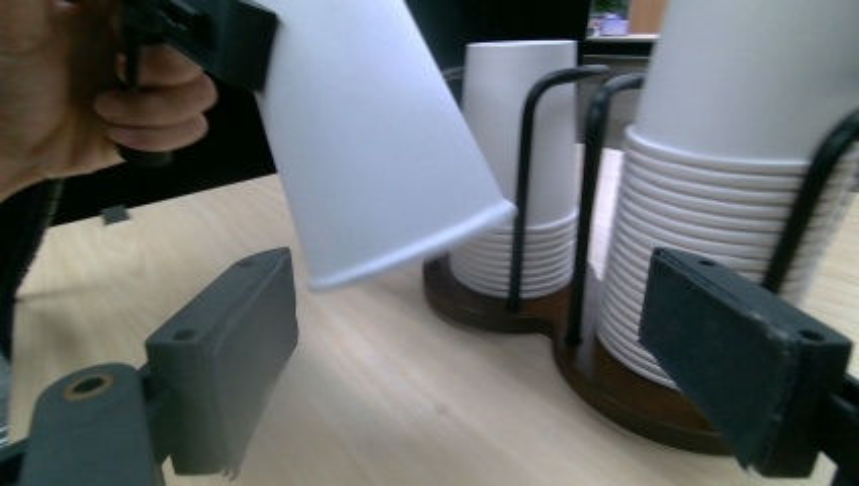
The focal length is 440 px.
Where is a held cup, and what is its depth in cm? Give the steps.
Position in the image: (375, 142)
Edges: (273, 149), (452, 98)
Span in the image = √((452 − 273)² + (149 − 98)²) = 186 px
Actual span ≈ 5.6 cm
Depth = focal length × actual span / span in the image = 440 × 5.6 / 186 = 13.2 cm
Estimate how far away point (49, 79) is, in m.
0.184
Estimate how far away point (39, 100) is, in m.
0.187
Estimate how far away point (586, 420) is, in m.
0.185
